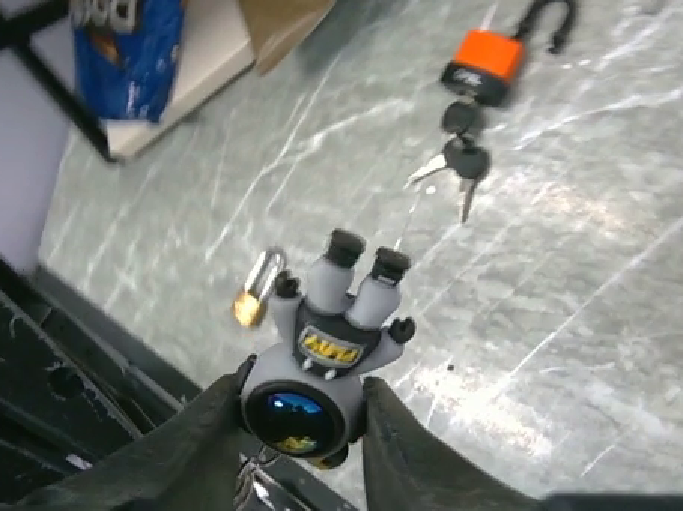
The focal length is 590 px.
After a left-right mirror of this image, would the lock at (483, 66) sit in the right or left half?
Left.
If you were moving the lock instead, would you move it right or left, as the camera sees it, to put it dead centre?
Left.
